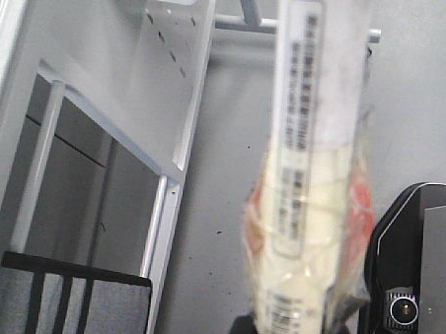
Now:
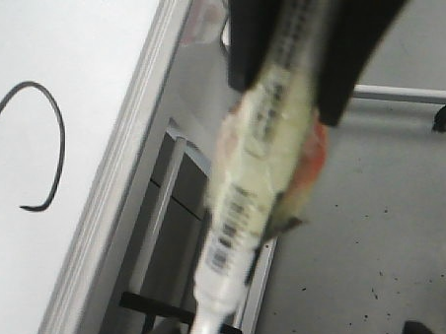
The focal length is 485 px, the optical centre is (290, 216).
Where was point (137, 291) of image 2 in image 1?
[21, 248]
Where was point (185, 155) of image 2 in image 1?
[64, 99]
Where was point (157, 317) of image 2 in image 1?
[48, 275]
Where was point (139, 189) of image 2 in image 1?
[6, 142]
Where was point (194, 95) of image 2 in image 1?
[69, 32]
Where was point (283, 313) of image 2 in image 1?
[199, 257]
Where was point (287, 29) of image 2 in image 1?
moved
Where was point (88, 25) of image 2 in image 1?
out of view
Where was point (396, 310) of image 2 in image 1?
hidden
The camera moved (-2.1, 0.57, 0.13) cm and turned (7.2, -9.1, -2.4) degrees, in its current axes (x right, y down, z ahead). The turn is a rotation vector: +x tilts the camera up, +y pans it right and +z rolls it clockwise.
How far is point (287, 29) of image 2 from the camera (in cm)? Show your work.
Same point in image 1: it moved, so can't triangulate
Estimated depth ~ 10.1 cm
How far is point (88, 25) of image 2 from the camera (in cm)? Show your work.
Same point in image 1: out of view, so can't triangulate
Estimated depth ~ 28.1 cm
